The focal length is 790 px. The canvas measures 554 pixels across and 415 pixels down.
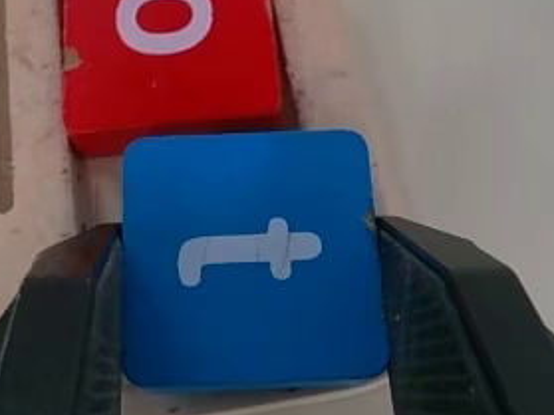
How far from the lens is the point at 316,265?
9.4 centimetres

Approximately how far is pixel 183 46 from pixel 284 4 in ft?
0.061

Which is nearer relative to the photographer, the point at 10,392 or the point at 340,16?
the point at 10,392

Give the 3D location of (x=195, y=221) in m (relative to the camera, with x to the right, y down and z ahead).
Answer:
(-0.010, 0.002, 0.095)

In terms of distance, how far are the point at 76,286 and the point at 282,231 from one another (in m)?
0.029

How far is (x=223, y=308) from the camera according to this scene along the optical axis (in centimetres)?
9.2

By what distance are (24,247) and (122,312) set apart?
0.021m

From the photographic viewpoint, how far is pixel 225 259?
94mm

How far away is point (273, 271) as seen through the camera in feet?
0.308

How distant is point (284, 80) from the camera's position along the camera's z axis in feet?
0.374

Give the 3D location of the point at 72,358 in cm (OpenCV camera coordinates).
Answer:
(-1.7, 1.3, 6.6)

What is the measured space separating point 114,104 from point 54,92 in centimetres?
1.1

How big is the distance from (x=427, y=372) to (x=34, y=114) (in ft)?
0.213

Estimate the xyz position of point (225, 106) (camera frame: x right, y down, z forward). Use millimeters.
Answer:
(-7, -14, 105)

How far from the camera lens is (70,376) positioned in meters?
0.064

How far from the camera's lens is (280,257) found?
0.094 m

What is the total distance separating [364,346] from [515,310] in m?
0.023

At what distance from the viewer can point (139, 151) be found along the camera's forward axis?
0.097m

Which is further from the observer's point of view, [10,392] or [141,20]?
[141,20]

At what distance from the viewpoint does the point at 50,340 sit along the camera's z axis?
0.068 metres
